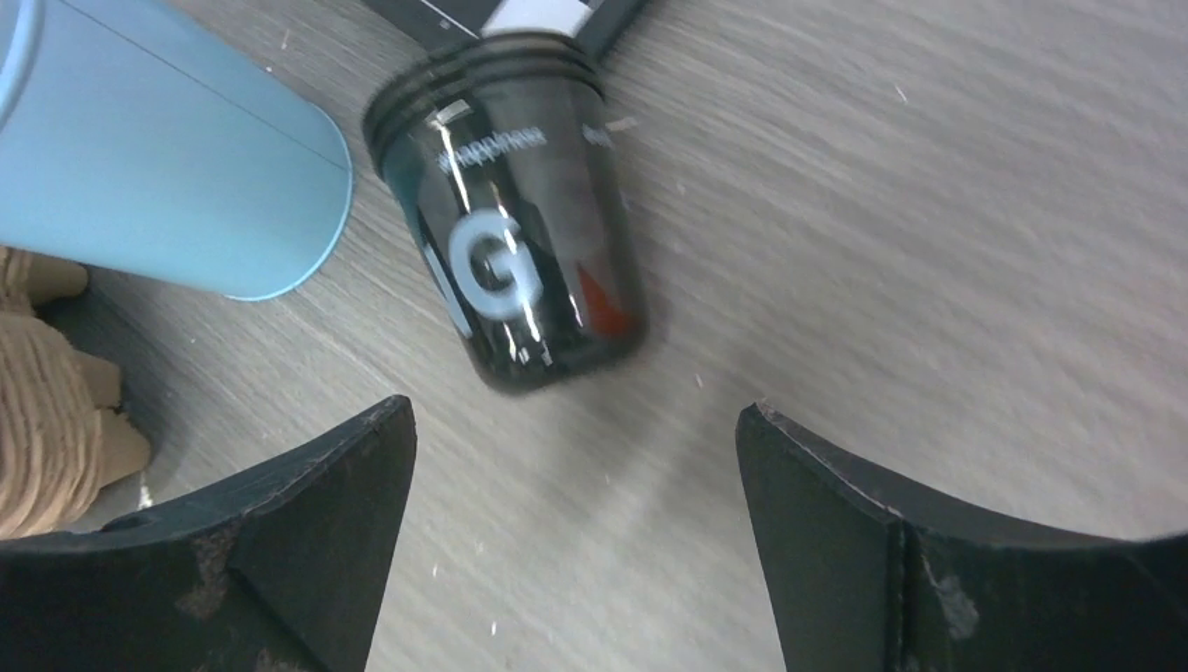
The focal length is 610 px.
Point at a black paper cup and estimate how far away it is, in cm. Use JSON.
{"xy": [484, 125], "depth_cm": 18.1}
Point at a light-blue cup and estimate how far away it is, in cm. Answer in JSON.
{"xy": [180, 178], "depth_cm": 21.2}
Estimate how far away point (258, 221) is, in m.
0.249
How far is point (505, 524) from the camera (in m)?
0.251
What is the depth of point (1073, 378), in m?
0.202
